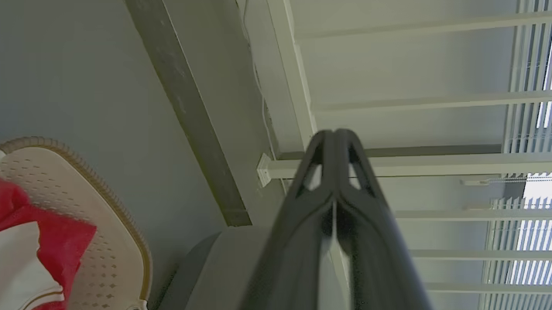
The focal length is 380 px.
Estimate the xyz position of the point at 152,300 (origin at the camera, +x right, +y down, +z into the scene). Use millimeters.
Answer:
(-224, 265, 739)

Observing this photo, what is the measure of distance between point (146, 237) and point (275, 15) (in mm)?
504

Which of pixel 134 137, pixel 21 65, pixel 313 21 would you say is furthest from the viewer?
pixel 313 21

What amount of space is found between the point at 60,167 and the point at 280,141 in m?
0.83

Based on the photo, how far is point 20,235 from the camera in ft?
1.42

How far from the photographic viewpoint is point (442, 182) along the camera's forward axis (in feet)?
3.56

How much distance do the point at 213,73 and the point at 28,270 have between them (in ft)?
1.74

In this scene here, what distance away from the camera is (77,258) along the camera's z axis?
1.590 feet

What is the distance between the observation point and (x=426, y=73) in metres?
0.95

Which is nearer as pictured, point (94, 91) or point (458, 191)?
point (94, 91)

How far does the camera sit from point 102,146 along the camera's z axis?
0.64 meters

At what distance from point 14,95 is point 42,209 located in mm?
155

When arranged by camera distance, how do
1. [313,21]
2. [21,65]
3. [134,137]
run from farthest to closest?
[313,21] → [134,137] → [21,65]

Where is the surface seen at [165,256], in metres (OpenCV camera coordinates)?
(-0.218, 0.199, 0.794)

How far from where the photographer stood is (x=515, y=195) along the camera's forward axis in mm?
995

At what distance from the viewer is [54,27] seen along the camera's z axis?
1.807 feet

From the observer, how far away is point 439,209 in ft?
3.74

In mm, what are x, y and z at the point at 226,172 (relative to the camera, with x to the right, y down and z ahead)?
(-118, 40, 926)

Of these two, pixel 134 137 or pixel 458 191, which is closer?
pixel 134 137

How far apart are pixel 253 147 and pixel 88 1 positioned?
546 mm

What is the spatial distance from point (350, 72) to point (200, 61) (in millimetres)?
434

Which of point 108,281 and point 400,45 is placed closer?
point 108,281

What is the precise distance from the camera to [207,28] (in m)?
0.82
